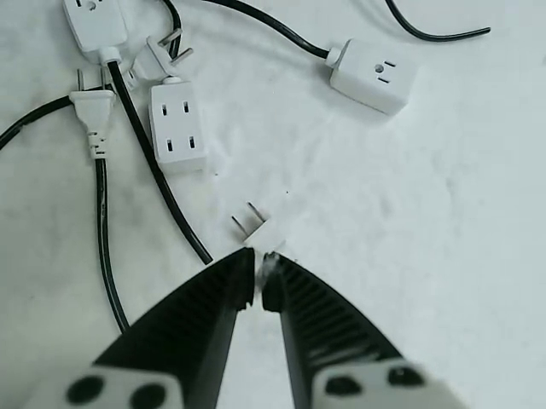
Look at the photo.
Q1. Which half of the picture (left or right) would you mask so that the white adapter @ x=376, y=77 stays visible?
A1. left

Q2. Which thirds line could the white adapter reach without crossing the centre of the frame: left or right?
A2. right

